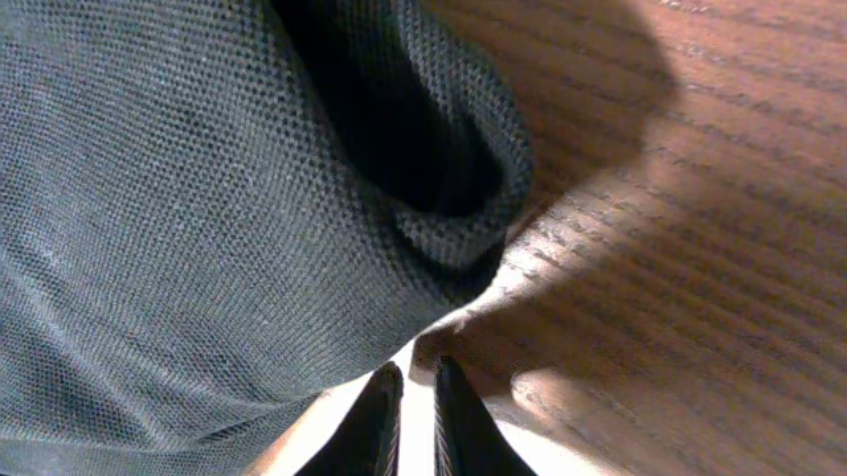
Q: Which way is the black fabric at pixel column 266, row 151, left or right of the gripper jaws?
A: Left.
